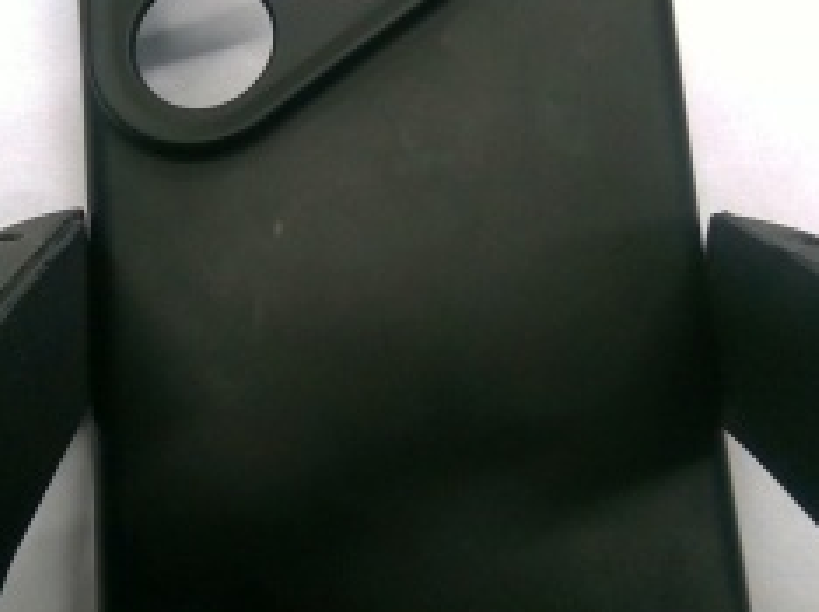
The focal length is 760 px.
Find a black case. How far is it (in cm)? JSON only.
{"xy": [414, 463], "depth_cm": 8.8}
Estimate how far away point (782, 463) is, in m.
0.080
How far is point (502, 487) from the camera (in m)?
0.088
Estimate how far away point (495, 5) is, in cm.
9.5
